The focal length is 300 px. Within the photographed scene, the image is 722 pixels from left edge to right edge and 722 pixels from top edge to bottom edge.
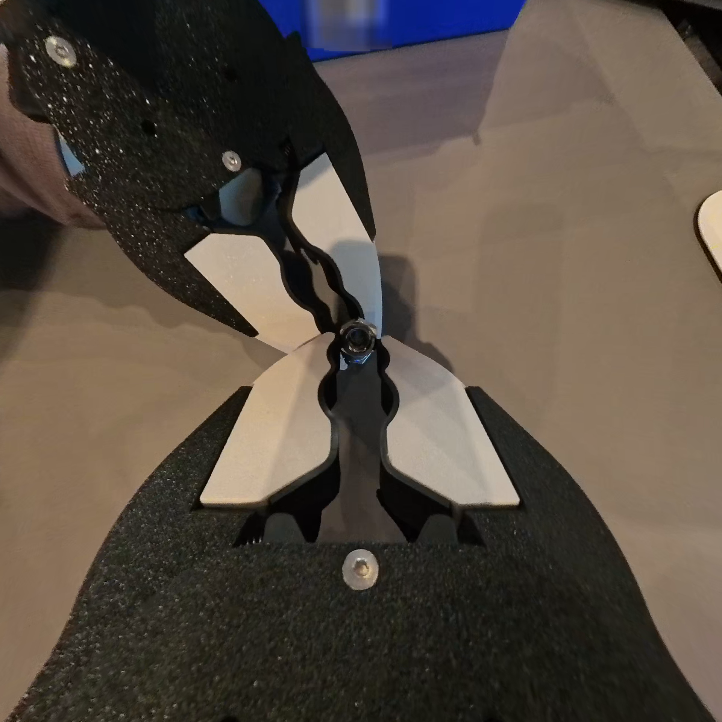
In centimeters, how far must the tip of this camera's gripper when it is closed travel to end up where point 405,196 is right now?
11.9

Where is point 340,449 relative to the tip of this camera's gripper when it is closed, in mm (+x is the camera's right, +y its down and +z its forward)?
(-11, 60, 28)

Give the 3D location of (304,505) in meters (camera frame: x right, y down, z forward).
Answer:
(-0.013, 0.033, 0.068)

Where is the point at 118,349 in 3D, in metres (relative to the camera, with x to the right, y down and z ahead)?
(-0.140, -0.007, 0.175)

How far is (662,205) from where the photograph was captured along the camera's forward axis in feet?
0.68

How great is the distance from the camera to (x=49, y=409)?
16.7 centimetres

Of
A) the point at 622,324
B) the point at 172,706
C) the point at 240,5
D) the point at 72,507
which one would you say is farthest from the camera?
the point at 622,324

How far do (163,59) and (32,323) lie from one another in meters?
0.17

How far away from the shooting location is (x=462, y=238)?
19.8 centimetres

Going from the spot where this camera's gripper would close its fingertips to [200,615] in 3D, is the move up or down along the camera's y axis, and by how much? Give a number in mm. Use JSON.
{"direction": "down", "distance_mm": 46}

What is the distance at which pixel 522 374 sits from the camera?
7.20 inches

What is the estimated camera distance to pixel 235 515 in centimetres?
6.0

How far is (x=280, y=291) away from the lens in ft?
0.42

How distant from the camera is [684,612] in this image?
16.2cm

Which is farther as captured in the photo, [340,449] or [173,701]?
[340,449]

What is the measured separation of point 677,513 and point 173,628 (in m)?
0.25

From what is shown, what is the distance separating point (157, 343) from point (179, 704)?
0.584 ft

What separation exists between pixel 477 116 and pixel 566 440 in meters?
0.23

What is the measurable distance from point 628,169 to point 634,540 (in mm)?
241

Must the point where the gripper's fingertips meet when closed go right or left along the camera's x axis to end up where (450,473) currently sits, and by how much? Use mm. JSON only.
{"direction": "right", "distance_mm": 21}

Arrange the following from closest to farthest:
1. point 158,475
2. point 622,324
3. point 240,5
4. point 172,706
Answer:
1. point 172,706
2. point 158,475
3. point 240,5
4. point 622,324

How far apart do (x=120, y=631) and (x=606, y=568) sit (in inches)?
3.02

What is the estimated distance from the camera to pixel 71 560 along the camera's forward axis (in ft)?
0.51

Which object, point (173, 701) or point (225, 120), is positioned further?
point (225, 120)

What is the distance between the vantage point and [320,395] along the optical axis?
91 millimetres

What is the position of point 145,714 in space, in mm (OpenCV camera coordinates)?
(-25, 42, 36)

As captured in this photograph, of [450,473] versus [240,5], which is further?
[240,5]
